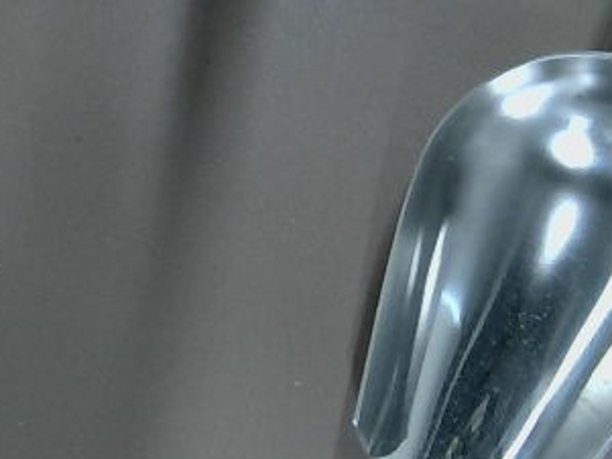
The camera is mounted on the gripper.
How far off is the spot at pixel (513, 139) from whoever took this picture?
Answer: 30.0 cm
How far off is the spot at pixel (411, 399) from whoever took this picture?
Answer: 30.7 cm
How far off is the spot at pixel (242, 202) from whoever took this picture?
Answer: 32.2 cm
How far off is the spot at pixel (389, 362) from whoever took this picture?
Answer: 30.2 cm
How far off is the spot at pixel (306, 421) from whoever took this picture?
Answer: 32.0 cm
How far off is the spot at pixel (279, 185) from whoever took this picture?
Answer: 32.3 cm
